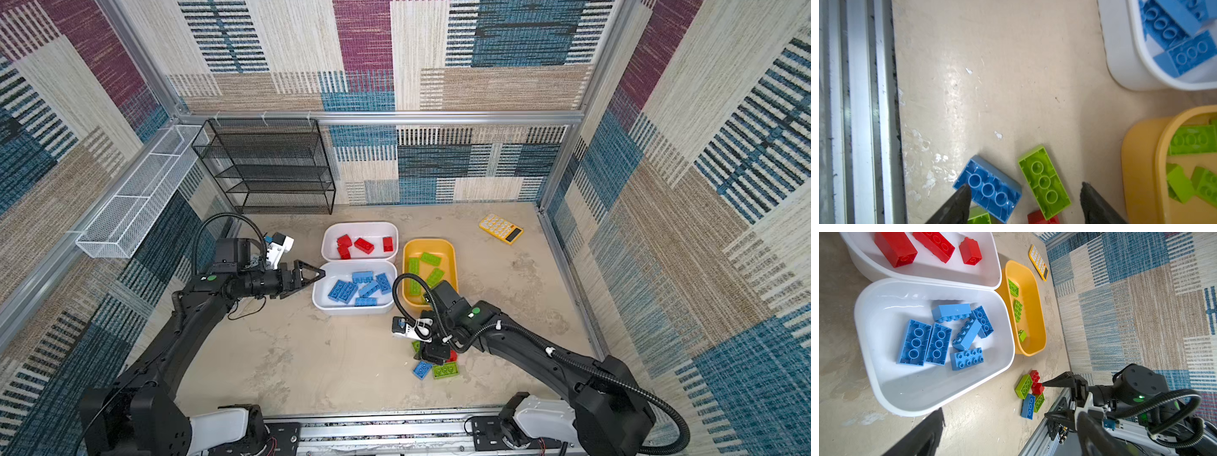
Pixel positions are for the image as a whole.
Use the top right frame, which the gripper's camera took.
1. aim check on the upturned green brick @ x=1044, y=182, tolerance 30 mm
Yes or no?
no
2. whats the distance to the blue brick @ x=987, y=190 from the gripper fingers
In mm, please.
approximately 76 mm
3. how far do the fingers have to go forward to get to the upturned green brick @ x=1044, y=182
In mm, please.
approximately 47 mm
